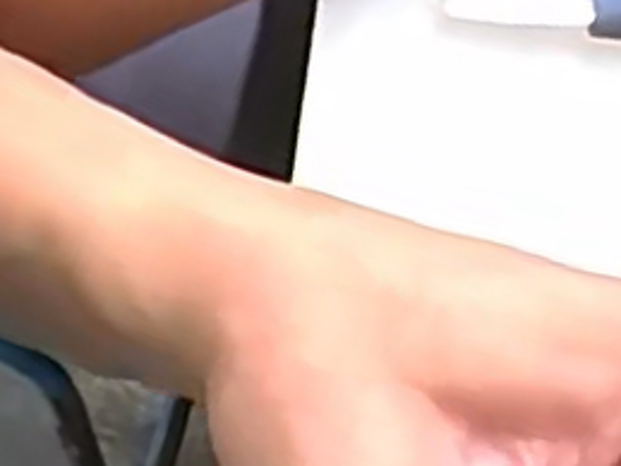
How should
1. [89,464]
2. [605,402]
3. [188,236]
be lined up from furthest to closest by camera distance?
[89,464]
[188,236]
[605,402]

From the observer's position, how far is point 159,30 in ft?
1.50

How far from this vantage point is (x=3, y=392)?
49.01 inches

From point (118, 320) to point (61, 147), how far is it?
4.3 cm

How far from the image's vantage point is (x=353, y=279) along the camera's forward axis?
0.24m

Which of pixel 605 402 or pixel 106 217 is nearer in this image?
pixel 605 402

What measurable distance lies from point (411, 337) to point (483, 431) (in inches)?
0.74

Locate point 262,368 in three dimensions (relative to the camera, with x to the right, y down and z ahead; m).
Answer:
(-0.008, 0.023, 0.237)

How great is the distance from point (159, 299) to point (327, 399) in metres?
0.05

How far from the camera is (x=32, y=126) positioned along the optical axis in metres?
0.29

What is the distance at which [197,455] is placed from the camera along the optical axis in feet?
3.78

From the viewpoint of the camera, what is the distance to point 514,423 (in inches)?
8.81

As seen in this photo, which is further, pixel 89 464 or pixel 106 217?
pixel 89 464

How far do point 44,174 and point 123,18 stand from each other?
0.18 meters

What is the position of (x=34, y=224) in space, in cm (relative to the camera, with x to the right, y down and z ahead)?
(-5.3, -0.2, 27.7)

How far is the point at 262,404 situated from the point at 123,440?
39.80 inches

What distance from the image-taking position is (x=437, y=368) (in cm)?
22.3

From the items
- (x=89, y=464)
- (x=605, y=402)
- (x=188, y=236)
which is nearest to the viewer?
(x=605, y=402)

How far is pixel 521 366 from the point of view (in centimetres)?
22.3

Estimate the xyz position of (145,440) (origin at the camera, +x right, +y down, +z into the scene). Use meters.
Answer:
(-0.141, 0.177, 1.215)

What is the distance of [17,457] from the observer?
3.899 feet
